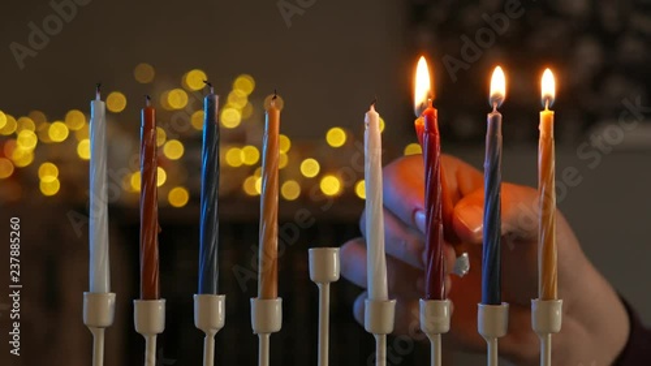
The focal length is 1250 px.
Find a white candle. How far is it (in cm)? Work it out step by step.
Location: (99, 202)
Opposite edges: (96, 93), (99, 291)
Apparent size = √((99 - 96)² + (291 - 93)²) = 198 px
True size ≈ 9.1 cm
Distance = focal length · true size / apparent size = 1250 · 9.1 / 198 = 57.4 cm
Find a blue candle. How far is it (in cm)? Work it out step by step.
Location: (492, 197)
Opposite edges: (490, 304), (498, 67)
Apparent size = √((498 - 490)² + (304 - 67)²) = 237 px
True size ≈ 11.1 cm
Distance = focal length · true size / apparent size = 1250 · 11.1 / 237 = 58.5 cm
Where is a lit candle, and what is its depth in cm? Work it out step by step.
Location: (430, 183)
Opposite edges: (422, 57), (438, 297)
Apparent size = √((438 - 422)² + (297 - 57)²) = 241 px
True size ≈ 11.2 cm
Distance = focal length · true size / apparent size = 1250 · 11.2 / 241 = 58.1 cm
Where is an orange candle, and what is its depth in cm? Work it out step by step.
Location: (546, 197)
Opposite edges: (546, 69), (546, 298)
Apparent size = 298 - 69 = 229 px
True size ≈ 10.7 cm
Distance = focal length · true size / apparent size = 1250 · 10.7 / 229 = 58.4 cm
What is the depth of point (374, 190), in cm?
58.8
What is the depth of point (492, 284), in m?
0.59
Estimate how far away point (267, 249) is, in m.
0.59
